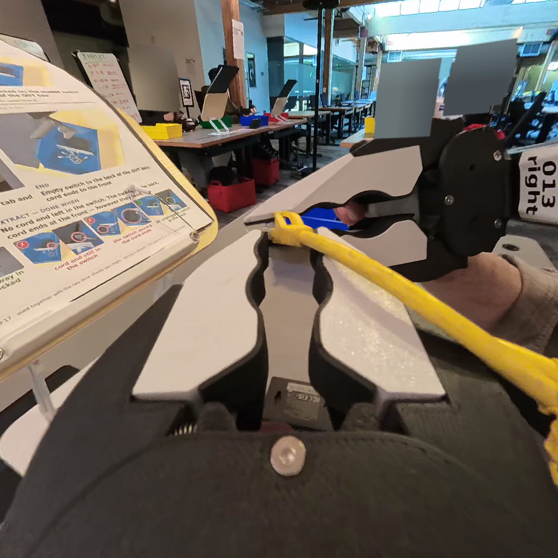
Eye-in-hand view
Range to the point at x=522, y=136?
~4.457 m

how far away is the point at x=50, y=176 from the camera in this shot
~0.280 m

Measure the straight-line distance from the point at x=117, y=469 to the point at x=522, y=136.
~6.537 m

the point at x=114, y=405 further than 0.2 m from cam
No

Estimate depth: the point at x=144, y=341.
~0.077 m

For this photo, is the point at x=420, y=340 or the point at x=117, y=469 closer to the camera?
The point at x=117, y=469

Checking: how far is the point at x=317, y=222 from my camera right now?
~0.608 m

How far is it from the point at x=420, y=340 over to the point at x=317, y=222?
~0.554 m

